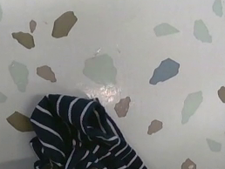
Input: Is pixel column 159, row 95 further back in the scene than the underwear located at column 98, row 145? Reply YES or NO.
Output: YES
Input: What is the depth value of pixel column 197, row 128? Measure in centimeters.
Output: About 20.1 centimeters
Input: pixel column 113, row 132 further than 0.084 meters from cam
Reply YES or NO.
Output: YES
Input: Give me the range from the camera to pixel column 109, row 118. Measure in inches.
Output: About 6.0 inches
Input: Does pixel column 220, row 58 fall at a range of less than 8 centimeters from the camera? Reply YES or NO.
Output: NO
